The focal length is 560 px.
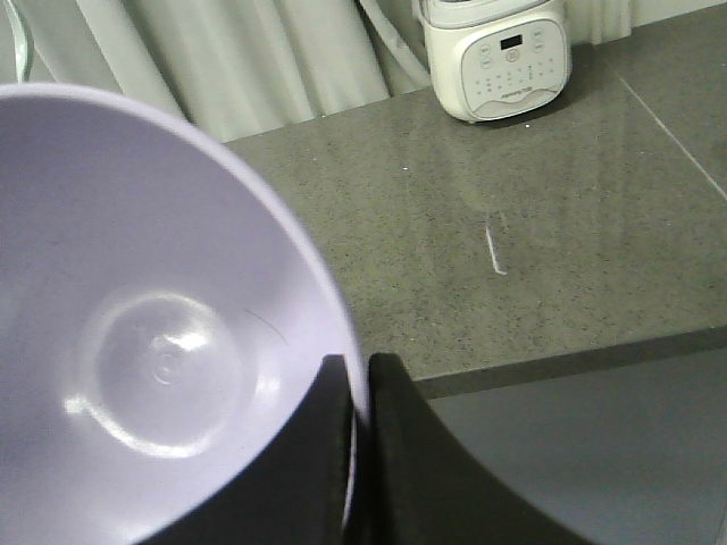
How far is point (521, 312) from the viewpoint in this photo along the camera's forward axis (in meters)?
0.588

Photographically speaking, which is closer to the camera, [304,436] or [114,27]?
[304,436]

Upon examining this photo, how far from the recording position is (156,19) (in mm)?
967

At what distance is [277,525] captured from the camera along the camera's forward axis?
0.199 feet

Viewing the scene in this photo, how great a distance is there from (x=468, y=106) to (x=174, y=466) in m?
0.754

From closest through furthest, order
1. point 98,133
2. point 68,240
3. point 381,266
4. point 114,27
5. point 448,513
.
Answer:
point 448,513, point 98,133, point 68,240, point 381,266, point 114,27

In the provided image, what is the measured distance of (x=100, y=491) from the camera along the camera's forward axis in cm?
15.7

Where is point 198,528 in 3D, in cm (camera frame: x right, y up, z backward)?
(-1.7, -2.9, -6.0)

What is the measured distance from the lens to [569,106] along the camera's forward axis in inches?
33.57

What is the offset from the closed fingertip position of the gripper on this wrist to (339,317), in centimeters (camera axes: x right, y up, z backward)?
(-0.5, 1.6, -0.2)

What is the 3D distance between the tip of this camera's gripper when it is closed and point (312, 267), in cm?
2.9

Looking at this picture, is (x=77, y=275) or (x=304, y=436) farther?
(x=77, y=275)

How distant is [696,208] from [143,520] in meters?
0.654

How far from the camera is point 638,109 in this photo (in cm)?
79.7

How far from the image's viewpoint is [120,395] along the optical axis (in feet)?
0.551

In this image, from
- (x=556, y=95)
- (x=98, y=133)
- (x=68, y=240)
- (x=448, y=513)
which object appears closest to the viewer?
(x=448, y=513)

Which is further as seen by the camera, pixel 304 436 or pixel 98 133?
pixel 98 133

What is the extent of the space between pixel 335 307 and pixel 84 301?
8.7cm

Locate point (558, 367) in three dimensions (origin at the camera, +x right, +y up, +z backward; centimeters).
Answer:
(19.1, -11.0, -55.1)

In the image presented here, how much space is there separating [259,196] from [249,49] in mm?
952

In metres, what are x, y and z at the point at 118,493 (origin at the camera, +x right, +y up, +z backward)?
(-0.068, -0.067, -0.158)

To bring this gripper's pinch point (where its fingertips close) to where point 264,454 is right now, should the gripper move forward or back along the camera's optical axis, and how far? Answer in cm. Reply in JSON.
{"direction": "back", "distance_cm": 4.2}

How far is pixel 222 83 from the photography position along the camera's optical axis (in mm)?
1038

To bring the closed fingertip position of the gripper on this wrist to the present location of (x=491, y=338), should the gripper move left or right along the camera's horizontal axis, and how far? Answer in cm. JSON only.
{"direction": "right", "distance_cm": 13.1}

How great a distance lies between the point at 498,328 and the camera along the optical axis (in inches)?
22.92

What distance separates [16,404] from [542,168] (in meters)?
0.709

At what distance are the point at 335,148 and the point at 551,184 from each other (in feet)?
1.254
